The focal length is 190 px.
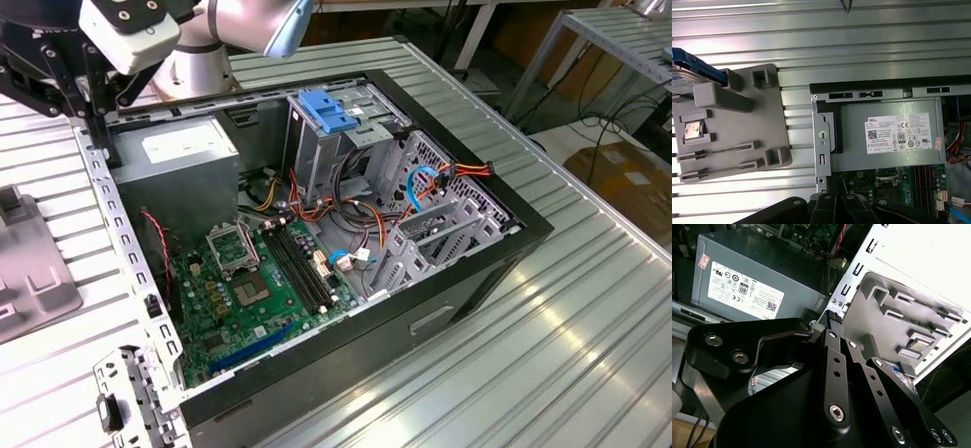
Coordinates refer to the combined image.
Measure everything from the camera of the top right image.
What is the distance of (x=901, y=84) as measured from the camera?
208 mm

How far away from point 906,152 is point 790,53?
0.941ft

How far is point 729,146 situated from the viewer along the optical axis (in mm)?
363

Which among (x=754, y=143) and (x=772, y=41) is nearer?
(x=754, y=143)

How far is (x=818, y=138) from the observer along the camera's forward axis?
20.0cm

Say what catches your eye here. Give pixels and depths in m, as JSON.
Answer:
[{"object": "open computer case", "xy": [821, 140], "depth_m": 0.200}, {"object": "white sticker", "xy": [898, 132], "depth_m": 0.216}, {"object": "grey box", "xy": [854, 148], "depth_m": 0.215}, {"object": "green board", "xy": [895, 184], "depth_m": 0.350}, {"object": "grey plastic holder", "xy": [742, 126], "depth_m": 0.365}, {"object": "silver table", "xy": [858, 42], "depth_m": 0.382}]

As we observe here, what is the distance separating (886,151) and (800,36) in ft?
0.952

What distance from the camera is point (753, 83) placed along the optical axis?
0.331m

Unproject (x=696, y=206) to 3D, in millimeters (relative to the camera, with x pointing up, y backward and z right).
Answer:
(-183, -365, -250)

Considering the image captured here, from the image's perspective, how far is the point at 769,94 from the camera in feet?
1.211

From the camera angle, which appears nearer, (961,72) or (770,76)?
(770,76)

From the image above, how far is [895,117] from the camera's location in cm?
21.6

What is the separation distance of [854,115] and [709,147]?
1.000 ft

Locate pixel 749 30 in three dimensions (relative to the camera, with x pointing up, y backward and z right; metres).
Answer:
(0.175, -0.380, -0.150)

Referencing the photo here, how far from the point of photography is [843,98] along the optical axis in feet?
0.682

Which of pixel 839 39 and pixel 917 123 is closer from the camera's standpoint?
pixel 917 123

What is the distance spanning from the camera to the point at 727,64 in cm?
37.7

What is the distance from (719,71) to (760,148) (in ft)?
0.523
